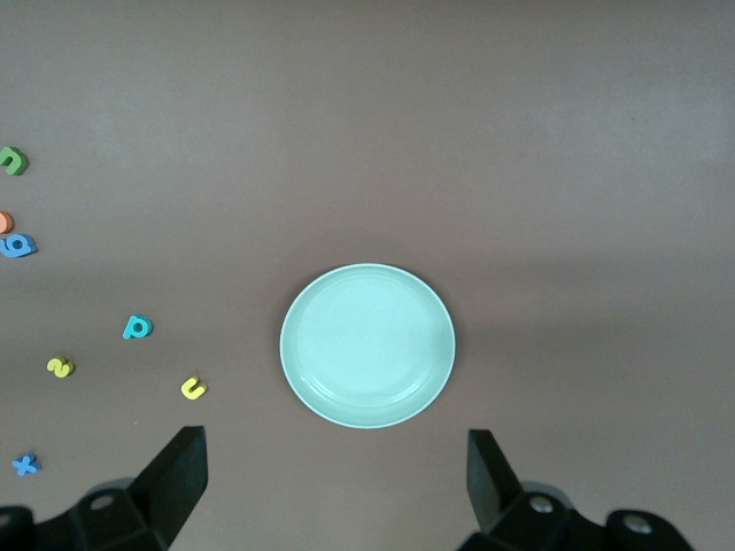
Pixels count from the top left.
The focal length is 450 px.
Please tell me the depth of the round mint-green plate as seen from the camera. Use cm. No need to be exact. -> 52
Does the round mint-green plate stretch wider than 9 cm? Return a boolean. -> True
